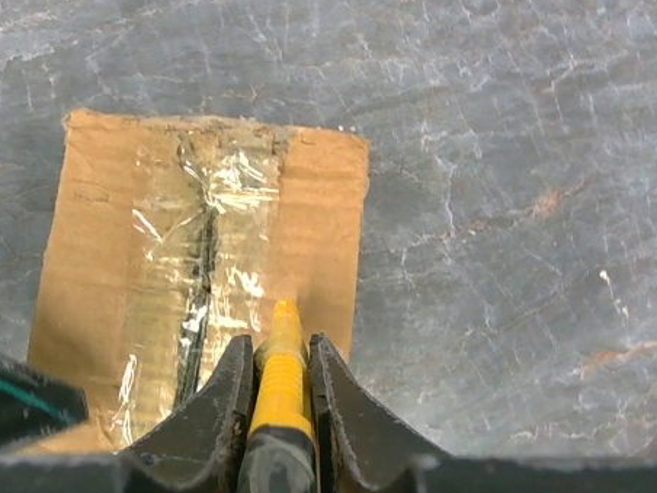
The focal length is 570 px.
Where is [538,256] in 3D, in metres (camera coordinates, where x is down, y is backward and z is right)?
(0.007, -0.356, 0.128)

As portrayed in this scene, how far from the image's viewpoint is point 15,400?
6.68 inches

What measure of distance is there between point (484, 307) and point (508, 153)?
0.318 ft

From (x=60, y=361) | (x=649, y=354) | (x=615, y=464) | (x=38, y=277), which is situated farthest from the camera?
(x=649, y=354)

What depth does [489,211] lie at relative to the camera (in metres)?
0.357

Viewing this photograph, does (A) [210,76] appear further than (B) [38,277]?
Yes

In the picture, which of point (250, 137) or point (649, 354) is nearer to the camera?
point (250, 137)

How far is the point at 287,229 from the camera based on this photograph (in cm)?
21.1

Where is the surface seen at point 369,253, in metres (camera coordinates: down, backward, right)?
(0.005, -0.348, 0.025)

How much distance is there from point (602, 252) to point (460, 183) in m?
0.097

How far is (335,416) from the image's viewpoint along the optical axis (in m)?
0.092

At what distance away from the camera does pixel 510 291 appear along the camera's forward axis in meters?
0.352

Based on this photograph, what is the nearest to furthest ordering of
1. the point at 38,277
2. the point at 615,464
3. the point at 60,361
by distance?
1. the point at 615,464
2. the point at 60,361
3. the point at 38,277

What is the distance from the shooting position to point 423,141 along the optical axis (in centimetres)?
36.0

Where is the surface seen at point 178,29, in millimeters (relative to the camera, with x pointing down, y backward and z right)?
(-135, -358, -94)

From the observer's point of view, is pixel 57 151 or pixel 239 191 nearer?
pixel 239 191

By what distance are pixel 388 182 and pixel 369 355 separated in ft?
0.348

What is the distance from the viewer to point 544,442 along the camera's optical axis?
1.118ft

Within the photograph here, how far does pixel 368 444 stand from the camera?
8.0cm

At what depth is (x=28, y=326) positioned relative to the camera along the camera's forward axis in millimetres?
325

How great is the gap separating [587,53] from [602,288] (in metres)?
0.149

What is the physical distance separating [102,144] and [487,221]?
23.5 centimetres

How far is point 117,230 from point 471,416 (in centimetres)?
23.7
